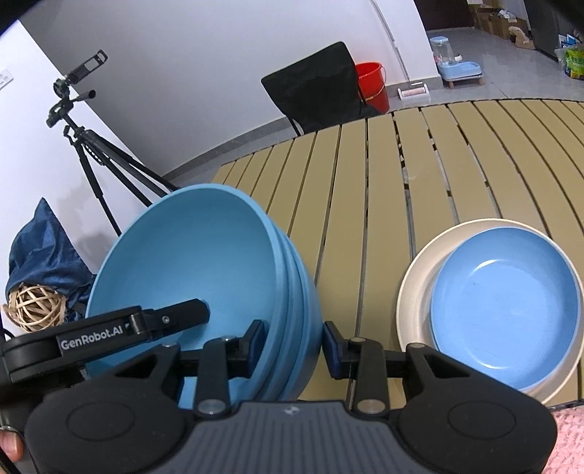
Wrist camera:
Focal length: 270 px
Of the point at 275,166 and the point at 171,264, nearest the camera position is the point at 171,264.
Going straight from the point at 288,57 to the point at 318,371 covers 175.7 centimetres.
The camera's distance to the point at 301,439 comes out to 4.6 centimetres.
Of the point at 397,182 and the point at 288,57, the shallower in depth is the point at 397,182.
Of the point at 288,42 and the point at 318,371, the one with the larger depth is the point at 288,42.
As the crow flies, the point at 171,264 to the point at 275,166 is 41.3 centimetres.
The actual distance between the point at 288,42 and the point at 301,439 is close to 181.7 centimetres.
